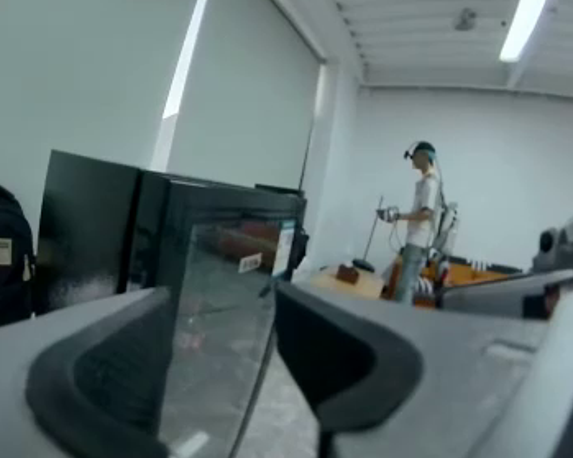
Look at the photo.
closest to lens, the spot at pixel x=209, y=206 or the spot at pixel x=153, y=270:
the spot at pixel x=153, y=270
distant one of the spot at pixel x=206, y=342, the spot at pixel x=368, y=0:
the spot at pixel x=368, y=0
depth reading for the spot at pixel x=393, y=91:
3037 mm
